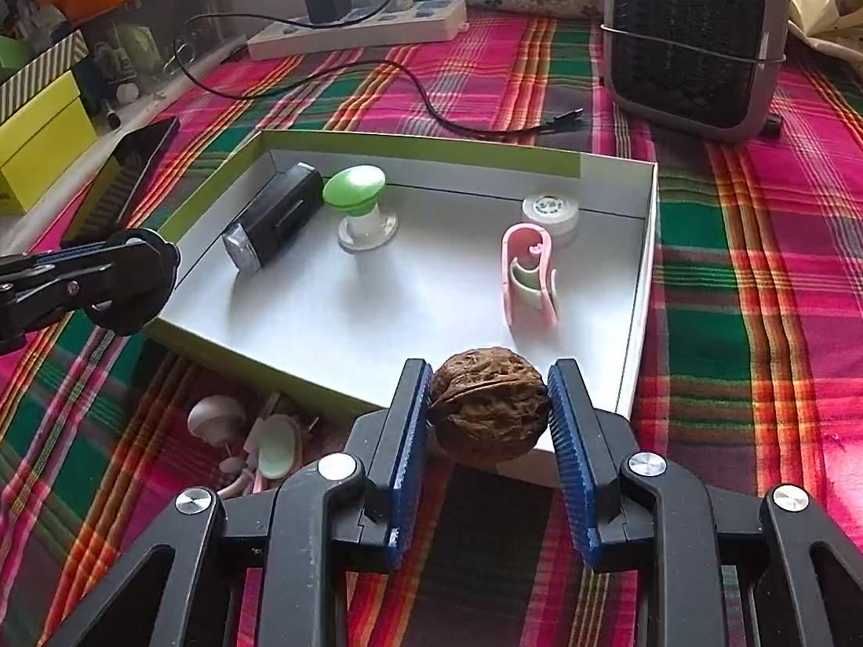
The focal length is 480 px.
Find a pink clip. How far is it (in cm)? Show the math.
Location: (526, 245)
Edges: (502, 277), (552, 273)
Size in the image = sqrt((552 - 502)^2 + (277 - 273)^2) = 50 px
True size ≈ 2.2 cm
Depth = focal length * true size / size in the image = 480 * 2.2 / 50 = 21.1 cm
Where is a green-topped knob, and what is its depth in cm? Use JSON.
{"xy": [351, 191], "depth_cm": 22.8}
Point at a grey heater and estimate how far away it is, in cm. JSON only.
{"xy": [695, 14], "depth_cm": 23.9}
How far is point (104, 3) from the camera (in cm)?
38.9
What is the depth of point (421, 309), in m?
0.212
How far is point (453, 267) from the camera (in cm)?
22.7
